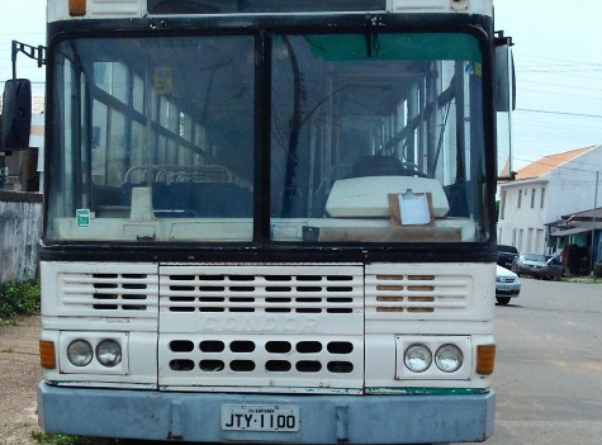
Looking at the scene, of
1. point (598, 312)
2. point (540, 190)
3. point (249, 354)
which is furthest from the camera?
point (540, 190)

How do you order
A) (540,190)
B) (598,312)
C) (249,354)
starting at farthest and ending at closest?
(540,190), (598,312), (249,354)

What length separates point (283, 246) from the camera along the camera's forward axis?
16.8 feet

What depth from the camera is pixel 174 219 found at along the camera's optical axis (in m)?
5.29

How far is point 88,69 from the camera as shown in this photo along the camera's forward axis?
541 centimetres

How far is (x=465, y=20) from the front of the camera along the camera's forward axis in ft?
17.4

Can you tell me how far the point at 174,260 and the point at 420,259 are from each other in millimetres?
1359

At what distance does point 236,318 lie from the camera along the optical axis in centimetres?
510

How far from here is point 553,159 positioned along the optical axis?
219 ft

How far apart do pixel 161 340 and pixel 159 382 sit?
24cm

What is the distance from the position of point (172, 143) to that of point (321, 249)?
3.47ft

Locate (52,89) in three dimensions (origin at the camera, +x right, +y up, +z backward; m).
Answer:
(-1.46, 0.78, -5.40)

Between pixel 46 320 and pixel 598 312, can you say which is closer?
pixel 46 320

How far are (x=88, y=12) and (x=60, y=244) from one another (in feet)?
4.48

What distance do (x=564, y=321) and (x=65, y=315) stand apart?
16.0m

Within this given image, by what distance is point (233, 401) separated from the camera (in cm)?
508

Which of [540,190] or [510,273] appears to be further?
[540,190]

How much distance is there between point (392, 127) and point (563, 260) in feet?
172

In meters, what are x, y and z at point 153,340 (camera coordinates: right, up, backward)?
(-0.82, -0.66, -5.15)

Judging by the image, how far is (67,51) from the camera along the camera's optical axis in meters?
5.40

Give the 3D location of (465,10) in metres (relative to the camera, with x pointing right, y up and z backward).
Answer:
(0.93, 1.20, -5.30)

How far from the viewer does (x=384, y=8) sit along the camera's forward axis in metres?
5.31

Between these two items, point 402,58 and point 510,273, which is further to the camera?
point 510,273
